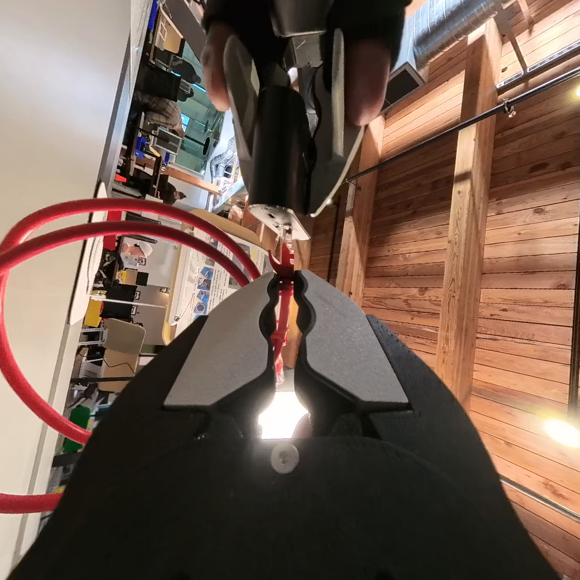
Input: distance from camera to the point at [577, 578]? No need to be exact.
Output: Looks like 146 cm.
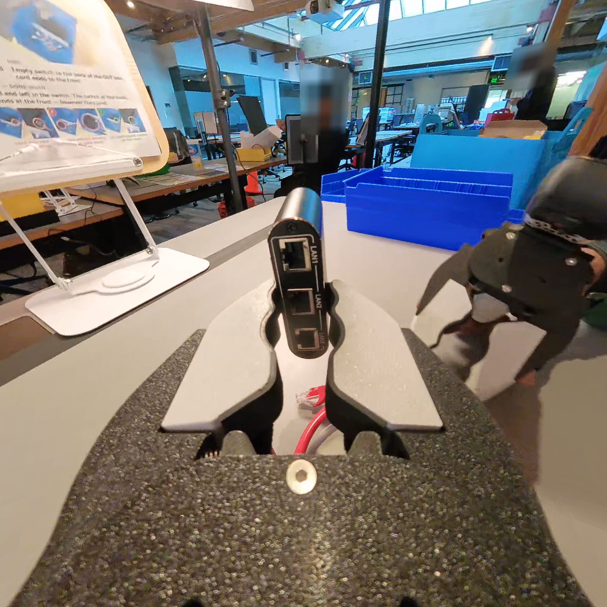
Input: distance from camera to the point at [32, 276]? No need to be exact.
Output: Looks like 200 cm.
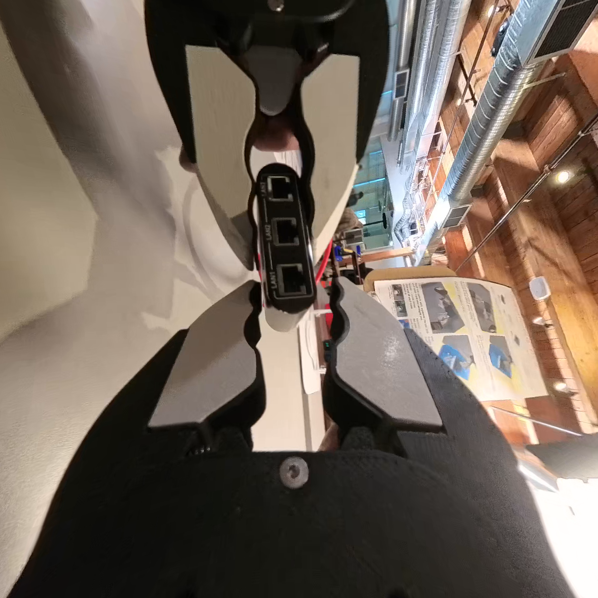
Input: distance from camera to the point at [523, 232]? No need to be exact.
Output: Looks like 313 cm.
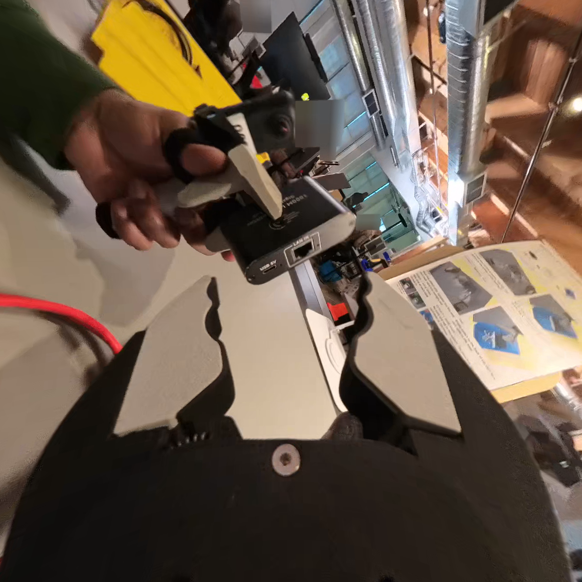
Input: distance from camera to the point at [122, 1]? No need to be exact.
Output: Looks like 39 cm.
